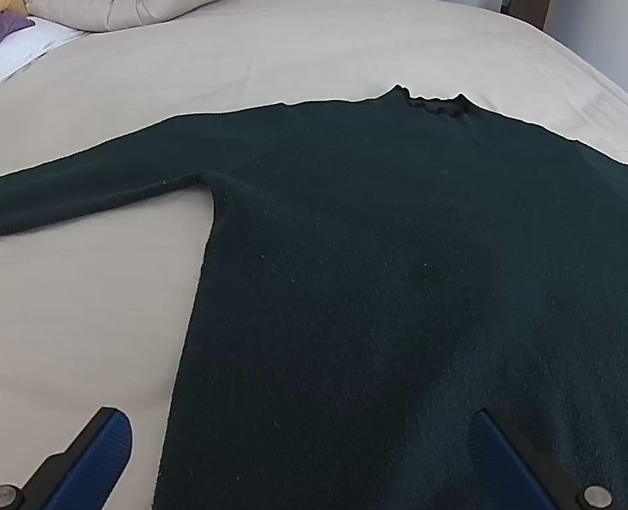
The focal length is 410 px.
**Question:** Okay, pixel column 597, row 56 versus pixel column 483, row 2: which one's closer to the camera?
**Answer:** Pixel column 597, row 56

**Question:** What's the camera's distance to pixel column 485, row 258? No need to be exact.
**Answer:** Roughly 11in

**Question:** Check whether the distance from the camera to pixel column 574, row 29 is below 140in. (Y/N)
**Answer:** Y

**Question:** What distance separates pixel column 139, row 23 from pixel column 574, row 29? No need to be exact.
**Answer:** Roughly 81in

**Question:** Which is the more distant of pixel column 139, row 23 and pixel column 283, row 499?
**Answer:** Pixel column 139, row 23

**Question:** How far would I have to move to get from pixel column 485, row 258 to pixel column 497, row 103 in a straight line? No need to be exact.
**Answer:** Roughly 14in

